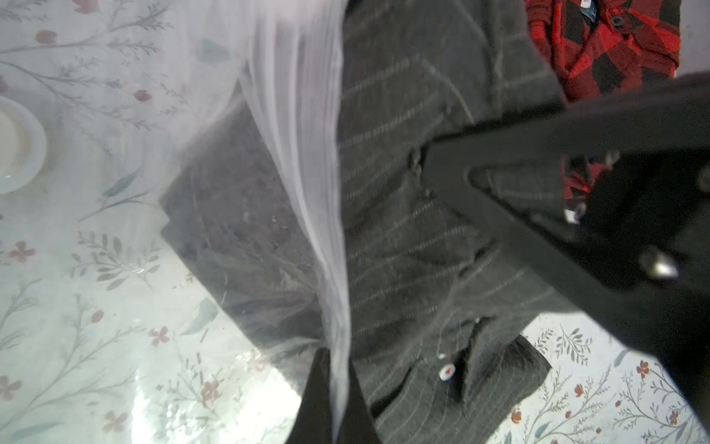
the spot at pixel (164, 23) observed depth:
171 mm
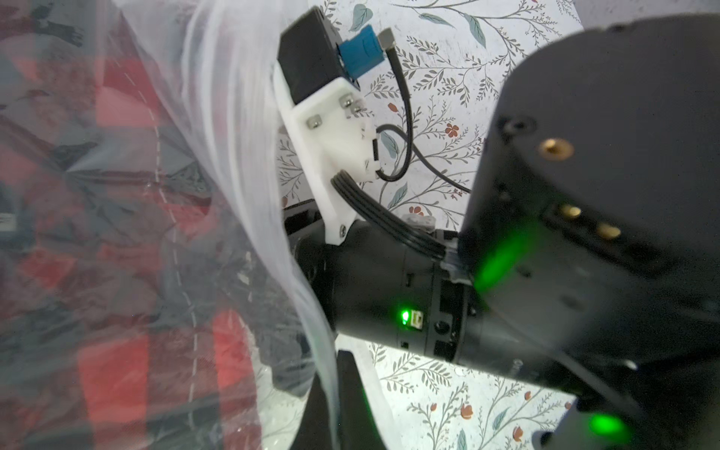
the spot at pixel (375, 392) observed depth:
210 mm
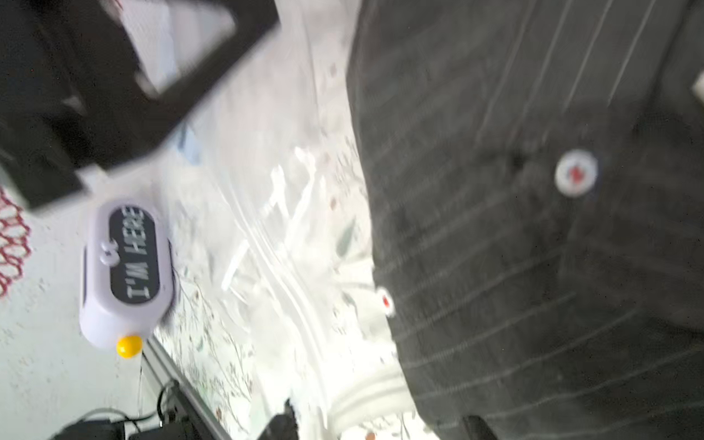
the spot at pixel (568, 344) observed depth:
112 mm
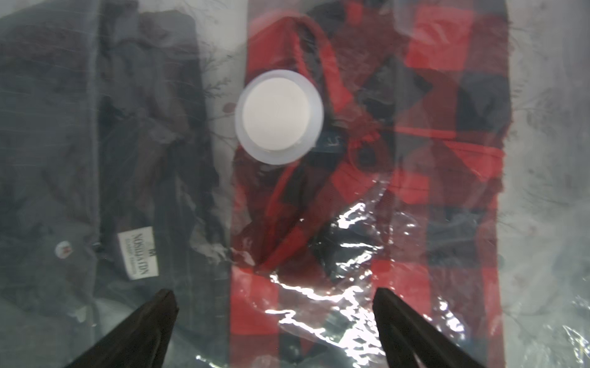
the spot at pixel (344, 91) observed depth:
140 mm
